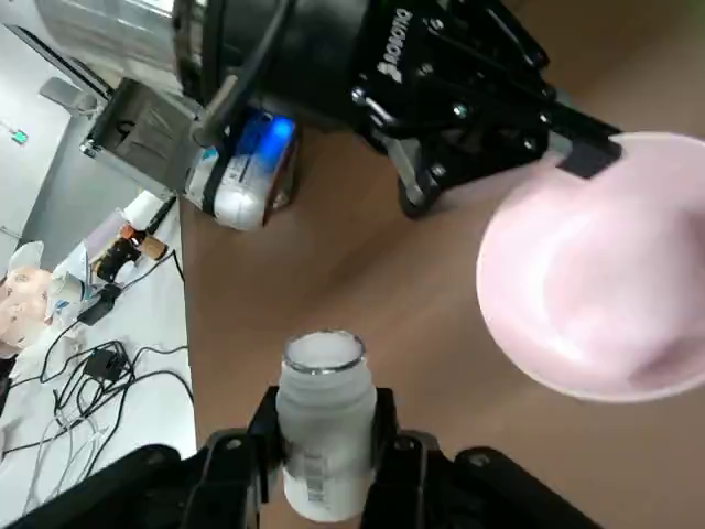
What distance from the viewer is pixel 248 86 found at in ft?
0.576

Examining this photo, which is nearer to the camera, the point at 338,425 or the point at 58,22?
the point at 338,425

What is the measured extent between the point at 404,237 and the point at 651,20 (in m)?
0.409

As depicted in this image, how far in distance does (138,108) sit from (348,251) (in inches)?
20.13

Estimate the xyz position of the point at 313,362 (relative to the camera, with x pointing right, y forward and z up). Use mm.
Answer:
(-12, 127, -27)

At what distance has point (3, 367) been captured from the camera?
1.127 meters

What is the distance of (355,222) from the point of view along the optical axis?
650 mm

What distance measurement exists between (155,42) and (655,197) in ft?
0.936

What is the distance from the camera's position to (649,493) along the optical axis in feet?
1.018

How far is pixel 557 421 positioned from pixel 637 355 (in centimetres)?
14.0

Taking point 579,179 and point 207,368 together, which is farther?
point 207,368

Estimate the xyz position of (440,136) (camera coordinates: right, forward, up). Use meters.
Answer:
(0.040, 0.199, 0.063)

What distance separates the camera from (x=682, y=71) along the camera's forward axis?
471 mm

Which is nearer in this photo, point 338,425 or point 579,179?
point 338,425

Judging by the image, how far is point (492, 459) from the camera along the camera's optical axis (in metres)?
0.100

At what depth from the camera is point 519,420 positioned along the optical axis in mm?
383

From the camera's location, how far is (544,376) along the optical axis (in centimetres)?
24.1
